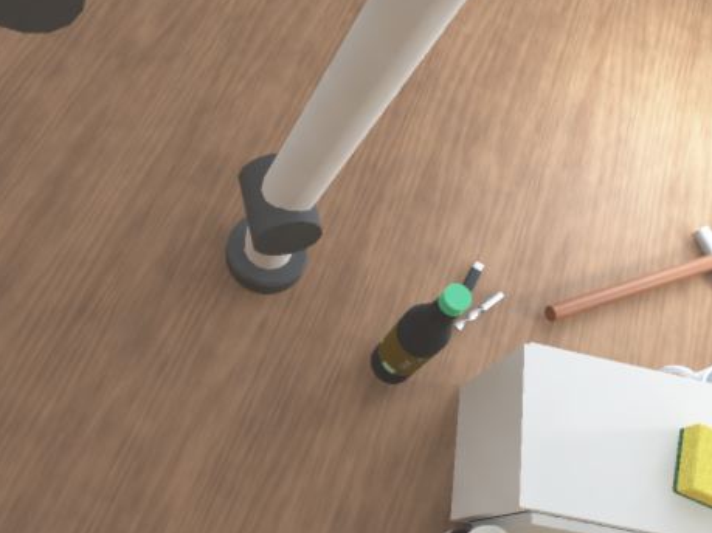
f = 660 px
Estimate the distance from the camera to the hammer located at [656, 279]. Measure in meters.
1.022 m
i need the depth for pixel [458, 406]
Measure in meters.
0.879 m
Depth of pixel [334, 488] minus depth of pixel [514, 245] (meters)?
-0.225 m
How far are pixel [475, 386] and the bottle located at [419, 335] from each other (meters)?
0.152 m
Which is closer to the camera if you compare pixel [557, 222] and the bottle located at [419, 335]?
the bottle located at [419, 335]
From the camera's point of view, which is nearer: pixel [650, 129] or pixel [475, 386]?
pixel [475, 386]
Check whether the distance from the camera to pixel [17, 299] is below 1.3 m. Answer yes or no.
yes
